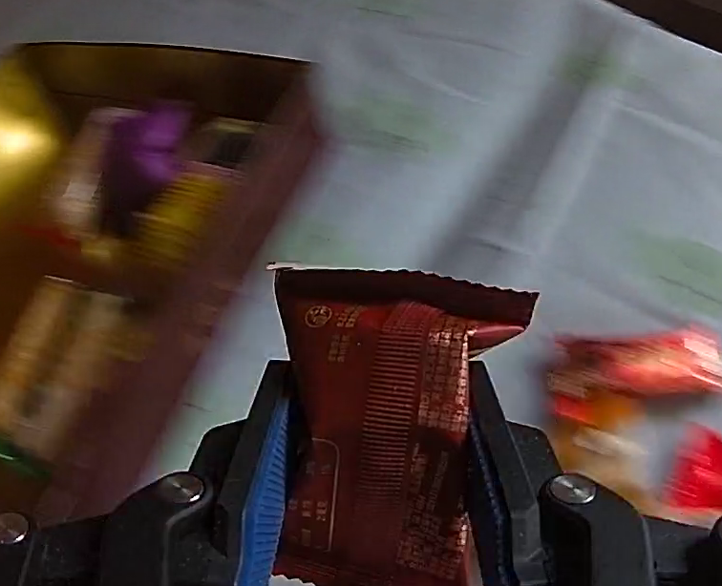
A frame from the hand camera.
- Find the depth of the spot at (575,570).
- It's roughly 6.8 centimetres from the lens.
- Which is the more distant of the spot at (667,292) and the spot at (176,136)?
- The spot at (176,136) is further.
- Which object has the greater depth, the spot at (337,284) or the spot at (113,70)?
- That's the spot at (113,70).
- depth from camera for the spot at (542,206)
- The camera is 28.2 centimetres from the spot at (542,206).
